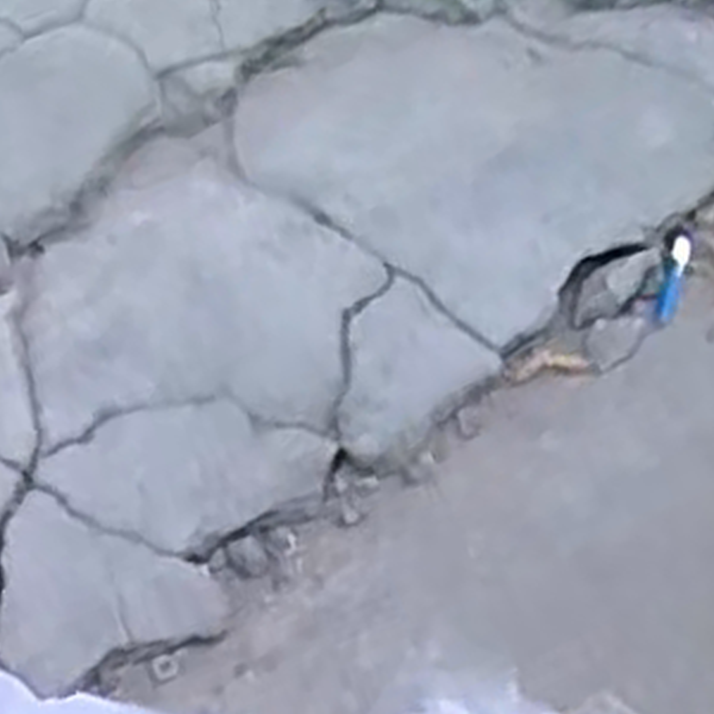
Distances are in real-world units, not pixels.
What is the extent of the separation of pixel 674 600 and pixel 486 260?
0.163 m

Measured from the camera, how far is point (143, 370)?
1.974 ft

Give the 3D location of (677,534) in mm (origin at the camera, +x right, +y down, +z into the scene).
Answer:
(120, 67, 591)

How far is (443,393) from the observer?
61.5 centimetres

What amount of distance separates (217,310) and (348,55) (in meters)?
0.155

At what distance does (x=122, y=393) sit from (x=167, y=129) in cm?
13.8

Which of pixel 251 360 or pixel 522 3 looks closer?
pixel 251 360

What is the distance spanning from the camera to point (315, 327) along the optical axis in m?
0.616

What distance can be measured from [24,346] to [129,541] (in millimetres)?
96

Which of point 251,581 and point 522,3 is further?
point 522,3

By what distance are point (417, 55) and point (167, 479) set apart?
0.249 meters

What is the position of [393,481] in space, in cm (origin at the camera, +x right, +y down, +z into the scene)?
(1.4, 4.8, 59.3)

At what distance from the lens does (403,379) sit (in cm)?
61.2

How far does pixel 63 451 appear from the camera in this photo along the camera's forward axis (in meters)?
0.575

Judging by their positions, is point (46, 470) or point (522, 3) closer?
point (46, 470)

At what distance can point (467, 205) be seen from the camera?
66.4 centimetres

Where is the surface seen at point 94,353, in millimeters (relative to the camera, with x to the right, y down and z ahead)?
(-104, -2, 601)

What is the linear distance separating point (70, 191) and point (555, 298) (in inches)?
8.14

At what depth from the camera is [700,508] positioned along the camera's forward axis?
59.7cm

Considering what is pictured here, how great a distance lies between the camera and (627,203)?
0.672m

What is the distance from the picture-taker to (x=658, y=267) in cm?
66.2
